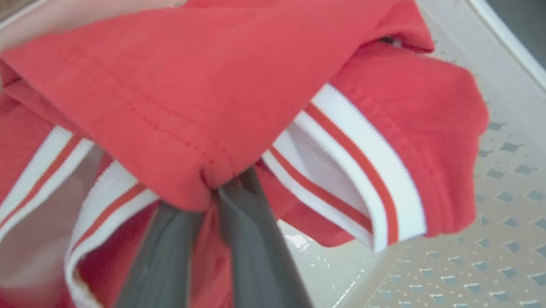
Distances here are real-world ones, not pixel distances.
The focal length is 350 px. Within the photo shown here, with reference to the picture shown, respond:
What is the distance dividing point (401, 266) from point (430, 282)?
23 millimetres

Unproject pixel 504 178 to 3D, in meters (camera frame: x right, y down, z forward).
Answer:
(0.109, 0.011, 0.182)

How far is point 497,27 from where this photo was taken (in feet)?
0.498

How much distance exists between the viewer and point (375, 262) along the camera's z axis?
0.243 m

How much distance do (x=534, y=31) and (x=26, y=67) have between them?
394mm

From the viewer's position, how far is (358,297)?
0.231 metres

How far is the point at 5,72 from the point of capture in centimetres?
9.9

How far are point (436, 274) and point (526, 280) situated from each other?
1.74 inches

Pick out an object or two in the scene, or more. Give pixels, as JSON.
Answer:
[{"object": "red clothing", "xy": [216, 75]}]

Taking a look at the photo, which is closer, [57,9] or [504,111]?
[57,9]

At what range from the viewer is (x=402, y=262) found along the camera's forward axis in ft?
0.749

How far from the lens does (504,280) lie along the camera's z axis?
17.8 cm

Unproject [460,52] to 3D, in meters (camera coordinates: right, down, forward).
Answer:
(0.083, -0.046, 0.165)

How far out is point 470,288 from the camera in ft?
0.616

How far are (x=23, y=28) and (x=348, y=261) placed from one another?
23.0cm

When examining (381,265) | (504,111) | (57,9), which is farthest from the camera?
(381,265)

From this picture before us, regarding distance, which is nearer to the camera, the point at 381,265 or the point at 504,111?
the point at 504,111

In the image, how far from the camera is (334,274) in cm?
24.5
